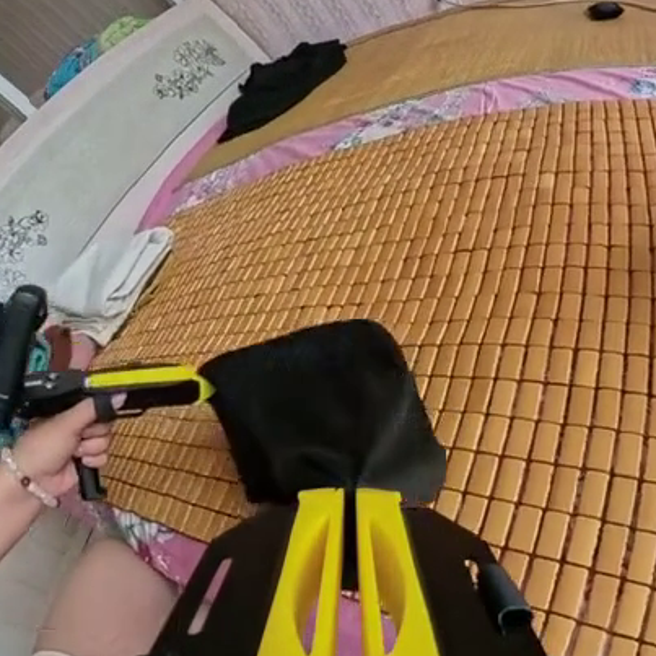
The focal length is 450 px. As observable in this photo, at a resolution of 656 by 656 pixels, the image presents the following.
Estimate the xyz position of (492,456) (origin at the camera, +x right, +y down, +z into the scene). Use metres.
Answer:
(0.126, 0.093, 0.324)

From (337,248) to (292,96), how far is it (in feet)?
2.955

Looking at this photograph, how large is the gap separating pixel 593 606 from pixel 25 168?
4.907ft

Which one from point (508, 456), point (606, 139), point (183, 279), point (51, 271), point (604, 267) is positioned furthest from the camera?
point (51, 271)

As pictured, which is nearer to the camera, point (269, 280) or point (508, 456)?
point (508, 456)

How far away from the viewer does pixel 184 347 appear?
69.1cm

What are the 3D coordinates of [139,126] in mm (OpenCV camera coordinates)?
(-575, -667, 1361)

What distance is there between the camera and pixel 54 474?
1.091ft

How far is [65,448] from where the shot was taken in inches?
13.06

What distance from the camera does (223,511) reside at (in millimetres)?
431

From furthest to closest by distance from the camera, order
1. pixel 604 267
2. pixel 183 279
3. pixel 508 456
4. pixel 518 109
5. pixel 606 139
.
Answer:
pixel 183 279 → pixel 518 109 → pixel 606 139 → pixel 604 267 → pixel 508 456

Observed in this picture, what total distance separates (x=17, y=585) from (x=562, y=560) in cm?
150.3

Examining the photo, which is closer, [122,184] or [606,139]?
[606,139]

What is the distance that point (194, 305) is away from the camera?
2.515 feet

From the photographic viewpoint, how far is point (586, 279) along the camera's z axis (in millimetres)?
395

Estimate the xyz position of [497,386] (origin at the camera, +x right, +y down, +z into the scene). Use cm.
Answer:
(14.0, 4.3, 36.2)

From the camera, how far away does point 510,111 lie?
68.1 cm

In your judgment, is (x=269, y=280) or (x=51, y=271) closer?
(x=269, y=280)

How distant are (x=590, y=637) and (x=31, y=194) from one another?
57.54 inches

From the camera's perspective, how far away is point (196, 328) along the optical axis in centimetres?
71.1

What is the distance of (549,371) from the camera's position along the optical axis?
0.347 m

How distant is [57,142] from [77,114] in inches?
4.48

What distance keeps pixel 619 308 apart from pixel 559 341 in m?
0.065
